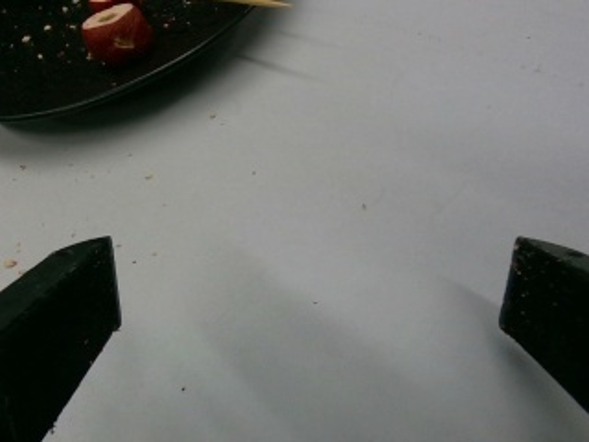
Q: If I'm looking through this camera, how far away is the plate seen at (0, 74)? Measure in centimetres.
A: about 20.4 centimetres
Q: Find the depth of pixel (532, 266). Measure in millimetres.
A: about 80 millimetres
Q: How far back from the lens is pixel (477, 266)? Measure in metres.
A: about 0.115 metres
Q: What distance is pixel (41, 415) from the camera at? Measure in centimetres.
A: about 6.1 centimetres
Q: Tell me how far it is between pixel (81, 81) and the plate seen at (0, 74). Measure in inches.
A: about 2.4 inches
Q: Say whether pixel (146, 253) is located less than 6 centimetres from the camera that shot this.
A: no
